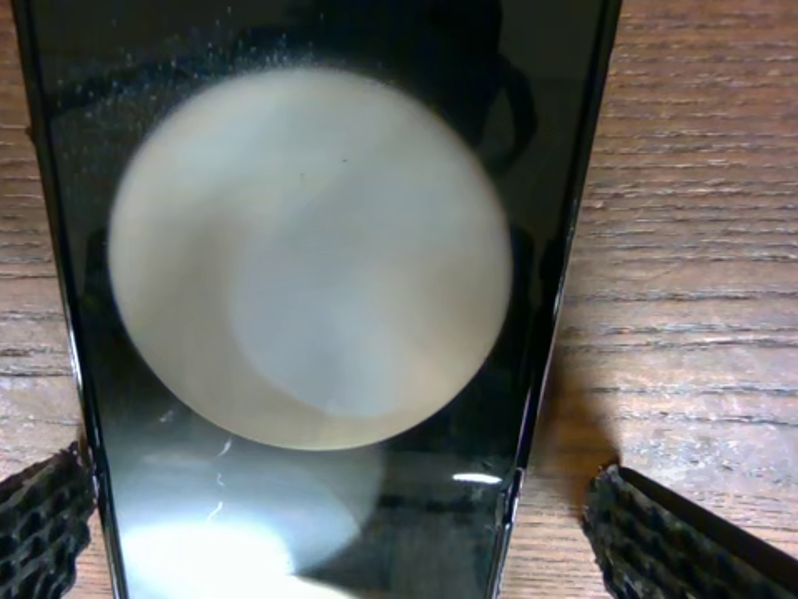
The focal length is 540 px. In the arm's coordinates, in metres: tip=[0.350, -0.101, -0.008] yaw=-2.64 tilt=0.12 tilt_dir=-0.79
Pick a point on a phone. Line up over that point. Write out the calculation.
Phone: pixel (374, 521)
Where the gripper would land: (346, 487)
Error right in the picture ~ 0.005 m
Error up in the picture ~ -0.008 m
Picture right, in the arm's axes = (cos(yaw), sin(yaw)) = (cos(-2.64), sin(-2.64)) = (-0.877, -0.481)
Picture up, in the arm's axes = (-sin(yaw), cos(yaw)) = (0.481, -0.877)
Move = error right * picture right + error up * picture up = 0.005 * (-0.877, -0.481) + (-0.008) * (0.481, -0.877) = (-0.008, 0.005) m
Goal = tip + move = (0.350, -0.101) + (-0.008, 0.005) = (0.342, -0.096) m
Distance to move = sqrt((-0.008)**2 + 0.005**2) = 0.009 m
Lined up before moving (within 0.02 m)? 0.009 < 0.02, so yes
